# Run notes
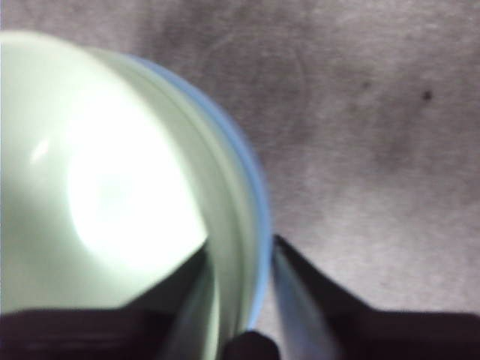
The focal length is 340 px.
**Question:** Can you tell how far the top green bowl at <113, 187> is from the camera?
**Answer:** Looks like 16.6 centimeters.

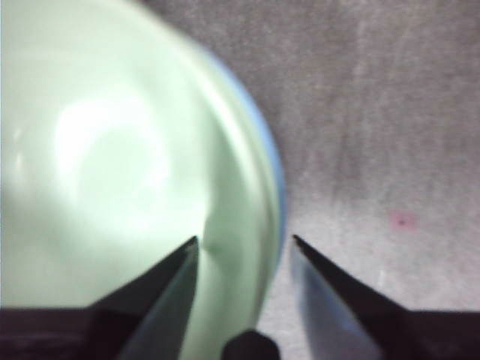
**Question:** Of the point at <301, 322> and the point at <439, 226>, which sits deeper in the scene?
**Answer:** The point at <301, 322>, it's more distant.

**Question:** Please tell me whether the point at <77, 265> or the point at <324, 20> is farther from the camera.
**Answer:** Farther: the point at <77, 265>

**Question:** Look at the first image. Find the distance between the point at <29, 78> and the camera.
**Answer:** That's 13.4 centimeters.

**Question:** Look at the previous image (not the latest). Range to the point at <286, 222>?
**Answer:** Somewhere near 17.1 centimeters.

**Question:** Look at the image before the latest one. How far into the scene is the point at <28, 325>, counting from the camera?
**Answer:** 5.4 centimeters or so.

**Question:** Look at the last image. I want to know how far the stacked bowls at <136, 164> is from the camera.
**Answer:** Roughly 17.1 centimeters.

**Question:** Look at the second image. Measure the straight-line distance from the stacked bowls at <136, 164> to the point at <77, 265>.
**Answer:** Just about 6.2 centimeters.

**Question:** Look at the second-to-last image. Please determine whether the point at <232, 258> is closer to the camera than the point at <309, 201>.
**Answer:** Yes

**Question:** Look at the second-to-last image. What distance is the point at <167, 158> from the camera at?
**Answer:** I'd estimate 15.4 centimeters.

